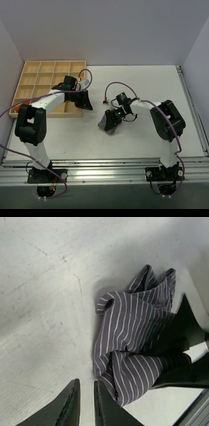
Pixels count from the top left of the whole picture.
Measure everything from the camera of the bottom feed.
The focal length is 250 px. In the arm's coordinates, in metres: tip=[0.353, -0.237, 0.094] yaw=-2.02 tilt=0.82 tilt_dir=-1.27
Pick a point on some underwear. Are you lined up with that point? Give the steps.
Underwear: at (133, 336)
Going straight down, the gripper lands at: (32, 348)
Gap right in the picture ≈ 0.106 m
Gap up in the picture ≈ -0.006 m (as if seen from straight overhead; perspective puts the point's pixel above the landing spot)
Picture right, in the arm's axes = (cos(yaw), sin(yaw)) = (cos(-2.02), sin(-2.02)) = (-0.434, -0.901)
Picture up, in the arm's axes = (-sin(yaw), cos(yaw)) = (0.901, -0.434)
Move = gap right × picture right + gap up × picture up = 0.106 × (-0.434, -0.901) + (-0.006) × (0.901, -0.434) = (-0.051, -0.093) m
New position = tip + move = (0.353, -0.237) + (-0.051, -0.093) = (0.302, -0.330) m
Distance to move = √((-0.051)² + (-0.093)²) = 0.106 m
Lined up (within 0.02 m)? 0.106 ≥ 0.02, so no
